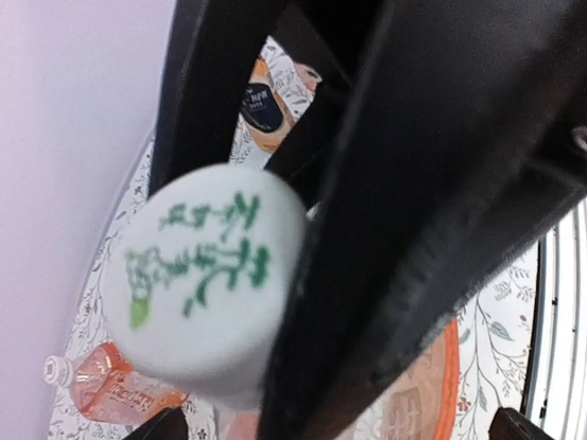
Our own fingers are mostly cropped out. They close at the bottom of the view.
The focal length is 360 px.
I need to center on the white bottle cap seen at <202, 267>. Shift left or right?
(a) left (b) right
a
